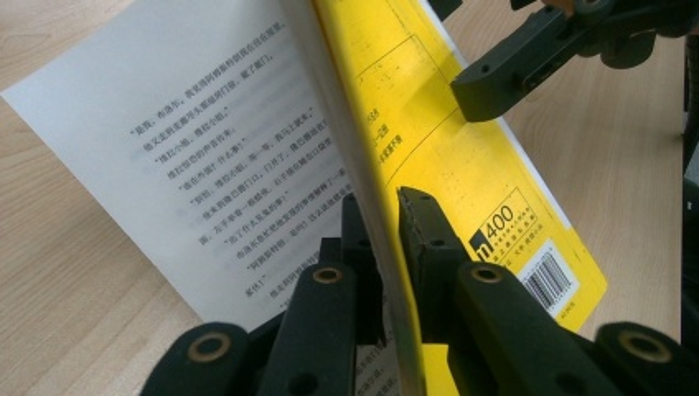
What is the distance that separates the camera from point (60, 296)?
150 mm

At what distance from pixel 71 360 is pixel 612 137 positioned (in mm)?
375

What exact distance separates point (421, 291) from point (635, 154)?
1.011ft

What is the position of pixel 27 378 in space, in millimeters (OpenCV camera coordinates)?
(-122, 68, 135)

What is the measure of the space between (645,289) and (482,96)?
7.36 inches

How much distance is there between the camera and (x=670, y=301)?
0.722 feet

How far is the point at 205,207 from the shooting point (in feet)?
0.36

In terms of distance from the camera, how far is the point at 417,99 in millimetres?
143

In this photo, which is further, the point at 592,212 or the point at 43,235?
the point at 592,212

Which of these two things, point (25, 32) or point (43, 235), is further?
point (25, 32)

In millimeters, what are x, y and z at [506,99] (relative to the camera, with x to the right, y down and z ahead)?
(58, -37, 133)

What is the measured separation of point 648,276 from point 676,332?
3.4 cm

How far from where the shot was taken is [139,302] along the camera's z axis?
156mm

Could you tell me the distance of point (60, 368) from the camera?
138 mm

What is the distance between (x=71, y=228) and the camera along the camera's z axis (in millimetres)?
164

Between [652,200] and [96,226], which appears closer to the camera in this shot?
[96,226]

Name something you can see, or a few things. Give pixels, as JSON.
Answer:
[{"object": "white page", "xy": [167, 139]}]

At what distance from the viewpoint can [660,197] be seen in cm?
26.7
